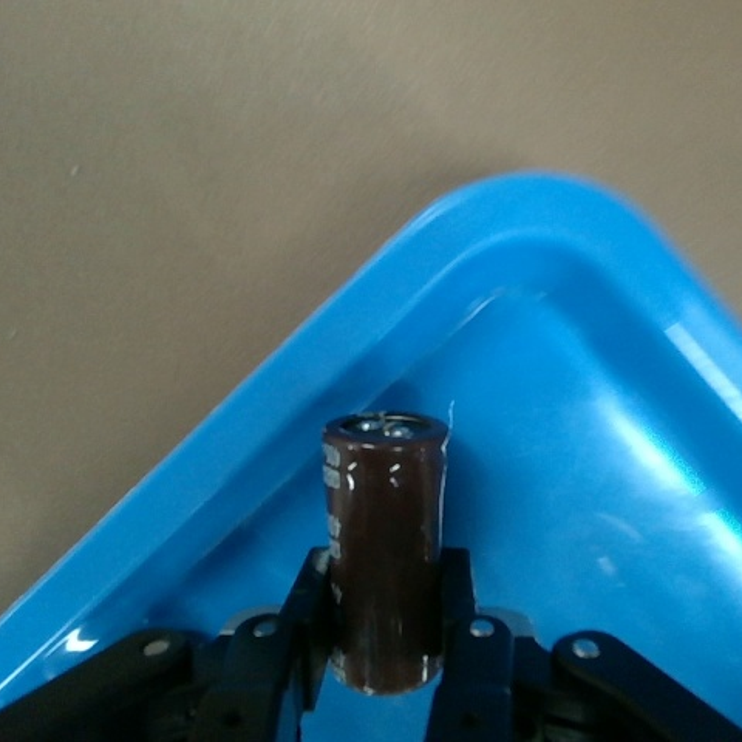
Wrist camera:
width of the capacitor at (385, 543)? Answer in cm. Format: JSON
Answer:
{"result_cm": 2.5}
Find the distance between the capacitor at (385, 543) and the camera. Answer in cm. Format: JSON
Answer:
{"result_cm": 12.9}
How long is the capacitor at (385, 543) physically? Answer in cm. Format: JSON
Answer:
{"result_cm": 6.4}
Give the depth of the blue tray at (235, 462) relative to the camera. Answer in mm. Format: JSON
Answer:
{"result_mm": 136}
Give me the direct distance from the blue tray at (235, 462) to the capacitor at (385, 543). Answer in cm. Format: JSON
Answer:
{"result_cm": 3.9}
